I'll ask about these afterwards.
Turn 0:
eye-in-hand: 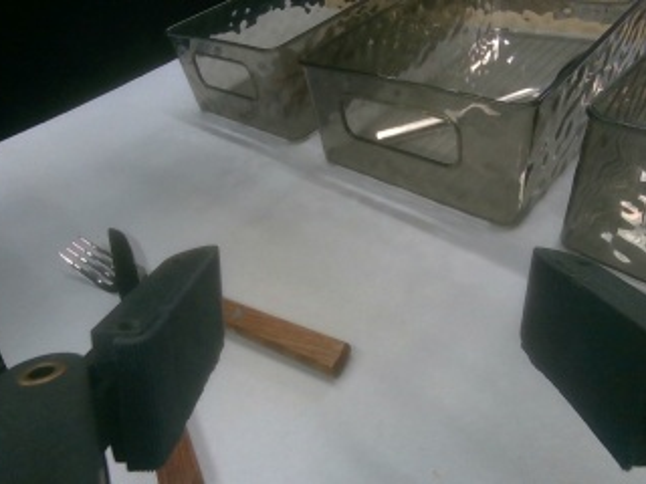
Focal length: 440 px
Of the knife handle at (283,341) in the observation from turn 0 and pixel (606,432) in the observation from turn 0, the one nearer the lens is pixel (606,432) in the observation from turn 0.
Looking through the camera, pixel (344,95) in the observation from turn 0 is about 266 mm away.
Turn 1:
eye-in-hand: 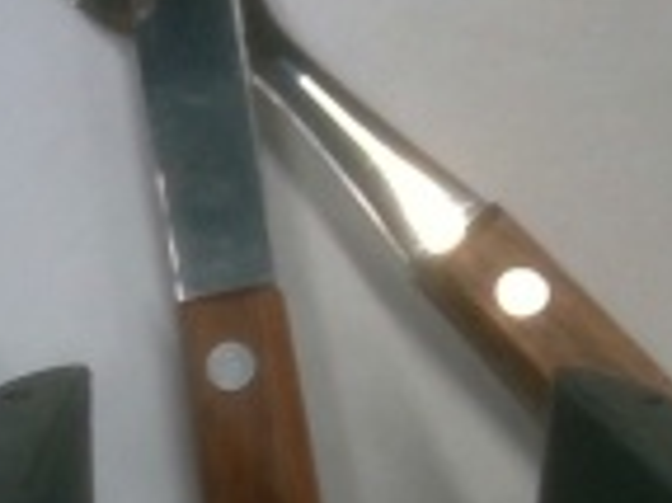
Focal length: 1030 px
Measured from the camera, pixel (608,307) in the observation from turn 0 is 72 mm away.
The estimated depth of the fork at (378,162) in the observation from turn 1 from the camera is 138 mm.
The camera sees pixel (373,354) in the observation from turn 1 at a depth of 134 mm.
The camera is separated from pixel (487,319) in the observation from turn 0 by 206 mm.
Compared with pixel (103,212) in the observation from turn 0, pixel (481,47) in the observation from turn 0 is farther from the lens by 72 mm.
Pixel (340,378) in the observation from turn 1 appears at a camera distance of 132 mm.
